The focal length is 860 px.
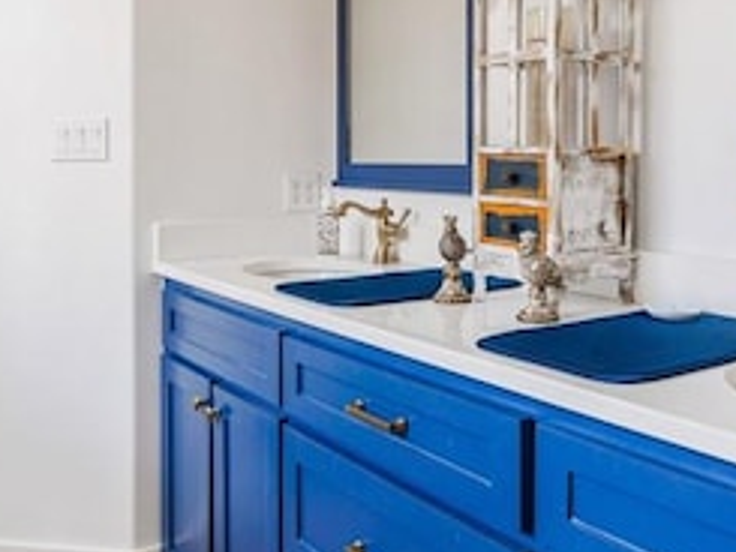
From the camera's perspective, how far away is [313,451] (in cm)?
165

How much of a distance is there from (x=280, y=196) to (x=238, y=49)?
430 millimetres

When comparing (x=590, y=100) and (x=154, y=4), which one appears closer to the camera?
(x=590, y=100)

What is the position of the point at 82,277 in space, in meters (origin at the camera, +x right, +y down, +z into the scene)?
(-0.73, -0.01, 2.33)

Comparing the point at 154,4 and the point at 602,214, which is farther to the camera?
the point at 154,4

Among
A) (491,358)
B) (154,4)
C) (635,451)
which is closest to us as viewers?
(635,451)

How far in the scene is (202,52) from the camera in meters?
2.30

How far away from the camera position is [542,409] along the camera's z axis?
1.13m

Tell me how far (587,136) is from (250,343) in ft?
2.65

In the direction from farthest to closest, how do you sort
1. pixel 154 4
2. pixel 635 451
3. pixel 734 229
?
pixel 154 4, pixel 734 229, pixel 635 451

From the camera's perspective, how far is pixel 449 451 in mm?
1287

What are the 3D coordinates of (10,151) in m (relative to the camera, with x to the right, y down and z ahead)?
(-0.93, -0.34, 2.32)

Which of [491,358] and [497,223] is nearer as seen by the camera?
[491,358]

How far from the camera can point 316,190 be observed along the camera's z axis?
2544 millimetres

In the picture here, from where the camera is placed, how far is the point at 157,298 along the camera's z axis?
2332 mm

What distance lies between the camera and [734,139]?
1.44 m

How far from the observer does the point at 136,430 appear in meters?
2.36

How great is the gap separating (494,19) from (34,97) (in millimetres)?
1275

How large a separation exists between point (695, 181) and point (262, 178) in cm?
129

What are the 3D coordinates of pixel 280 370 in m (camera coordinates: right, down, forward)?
(-0.16, 0.17, 1.74)

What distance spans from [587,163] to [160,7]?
1.25 m

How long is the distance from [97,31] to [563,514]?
5.65ft

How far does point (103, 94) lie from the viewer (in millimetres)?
2240
